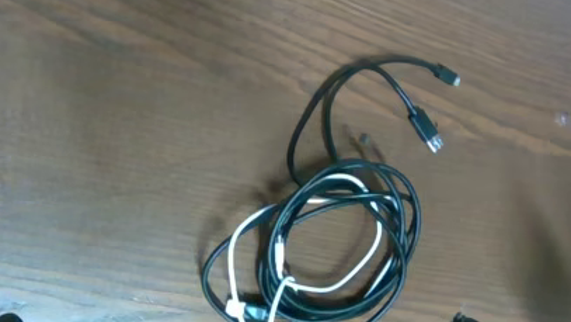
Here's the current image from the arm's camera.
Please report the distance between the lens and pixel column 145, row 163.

321 millimetres

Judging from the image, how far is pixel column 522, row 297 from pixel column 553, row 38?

276 millimetres

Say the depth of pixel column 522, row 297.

472 millimetres

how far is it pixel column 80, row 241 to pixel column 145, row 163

70 millimetres

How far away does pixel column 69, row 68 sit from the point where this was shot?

304 millimetres

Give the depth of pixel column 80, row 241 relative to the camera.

296 millimetres

